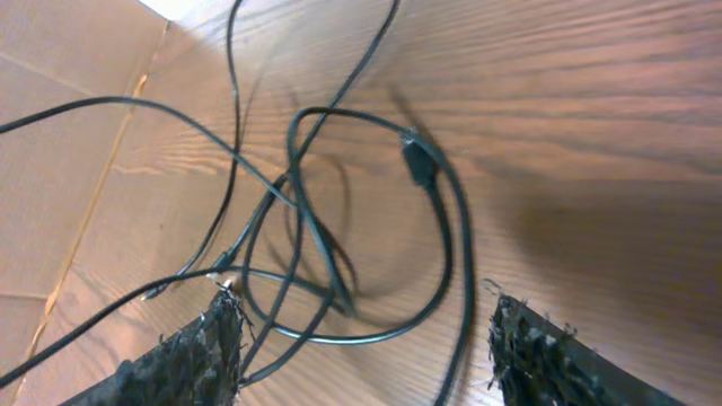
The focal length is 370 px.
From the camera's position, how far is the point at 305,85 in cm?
35.0

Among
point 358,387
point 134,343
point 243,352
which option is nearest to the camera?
point 358,387

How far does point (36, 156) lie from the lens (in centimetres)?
64.0

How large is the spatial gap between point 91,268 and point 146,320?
0.856ft

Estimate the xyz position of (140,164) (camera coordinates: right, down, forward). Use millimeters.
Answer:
(-357, -61, 597)

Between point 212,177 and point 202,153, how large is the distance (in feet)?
0.180

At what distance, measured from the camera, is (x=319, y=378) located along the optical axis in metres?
0.232

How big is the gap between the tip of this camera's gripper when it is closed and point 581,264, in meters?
0.118

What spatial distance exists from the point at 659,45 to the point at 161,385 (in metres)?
0.228

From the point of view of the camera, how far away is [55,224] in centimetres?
66.6

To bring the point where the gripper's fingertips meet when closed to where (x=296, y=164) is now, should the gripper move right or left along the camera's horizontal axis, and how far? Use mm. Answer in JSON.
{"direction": "left", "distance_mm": 52}

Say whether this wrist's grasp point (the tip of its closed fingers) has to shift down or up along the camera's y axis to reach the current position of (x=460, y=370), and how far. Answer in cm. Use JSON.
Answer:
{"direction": "down", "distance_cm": 4.8}

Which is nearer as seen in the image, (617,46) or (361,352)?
(617,46)

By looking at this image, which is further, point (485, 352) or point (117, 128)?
point (117, 128)

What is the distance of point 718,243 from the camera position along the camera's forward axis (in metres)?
0.135

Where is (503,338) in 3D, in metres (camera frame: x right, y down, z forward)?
(0.032, 0.030, 0.080)

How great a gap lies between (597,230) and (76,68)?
84.9cm

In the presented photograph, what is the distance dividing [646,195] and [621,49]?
77mm

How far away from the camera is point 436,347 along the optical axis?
190 millimetres

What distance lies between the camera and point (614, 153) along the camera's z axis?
0.542 feet

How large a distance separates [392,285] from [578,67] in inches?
6.12

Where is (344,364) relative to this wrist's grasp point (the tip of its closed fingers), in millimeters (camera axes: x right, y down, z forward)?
(-8, 65, 128)

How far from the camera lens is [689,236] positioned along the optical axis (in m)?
0.140

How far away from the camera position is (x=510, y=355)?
0.076m

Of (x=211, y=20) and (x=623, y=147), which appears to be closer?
(x=623, y=147)

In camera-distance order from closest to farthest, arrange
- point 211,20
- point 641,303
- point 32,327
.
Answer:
1. point 641,303
2. point 211,20
3. point 32,327

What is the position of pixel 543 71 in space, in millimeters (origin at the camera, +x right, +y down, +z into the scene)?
(102, -71, 200)
